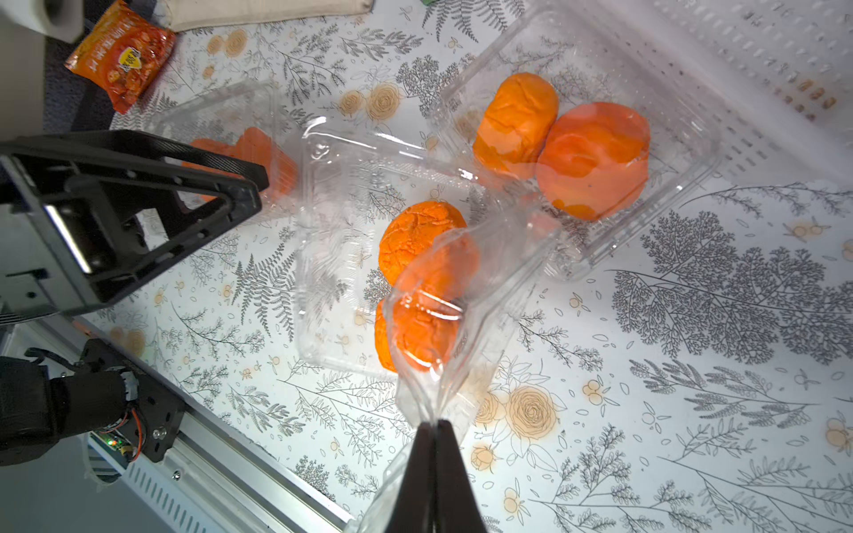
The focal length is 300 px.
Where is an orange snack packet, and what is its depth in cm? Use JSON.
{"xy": [122, 54], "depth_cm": 42.1}
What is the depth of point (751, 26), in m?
0.236
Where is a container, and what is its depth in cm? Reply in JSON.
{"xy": [567, 43], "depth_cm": 28.1}
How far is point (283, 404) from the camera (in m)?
0.318
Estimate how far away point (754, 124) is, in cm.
15.7
